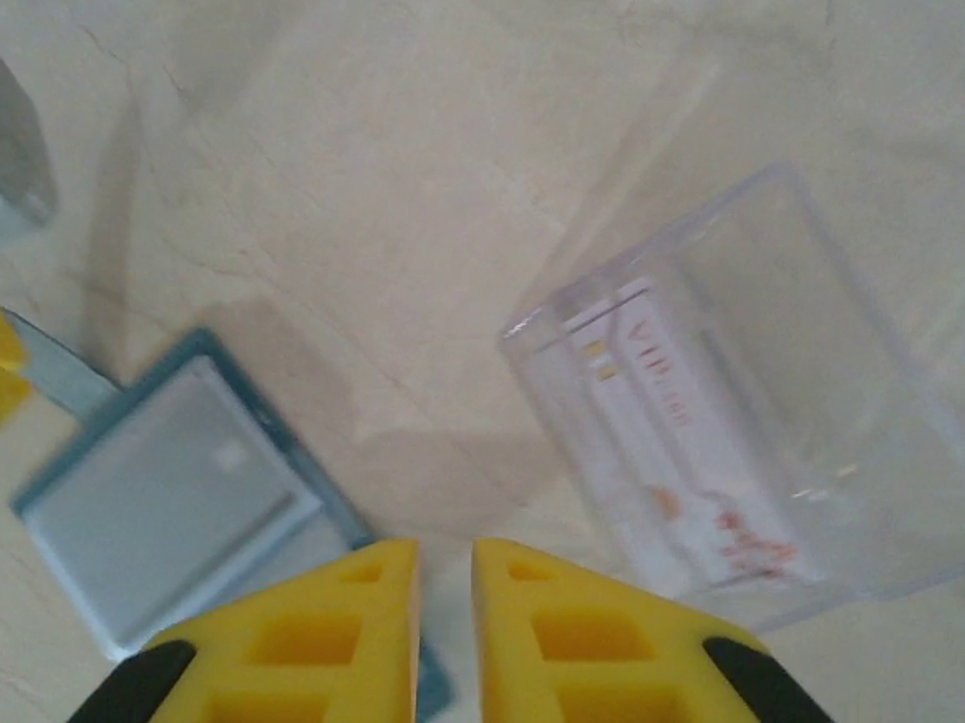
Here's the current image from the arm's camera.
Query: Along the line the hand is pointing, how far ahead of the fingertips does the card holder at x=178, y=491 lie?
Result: Roughly 11.2 centimeters ahead of the tips.
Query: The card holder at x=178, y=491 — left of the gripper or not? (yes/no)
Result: Yes.
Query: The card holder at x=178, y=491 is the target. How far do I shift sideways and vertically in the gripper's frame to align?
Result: Move the gripper 9.3 centimeters to the left and 8.1 centimeters down.
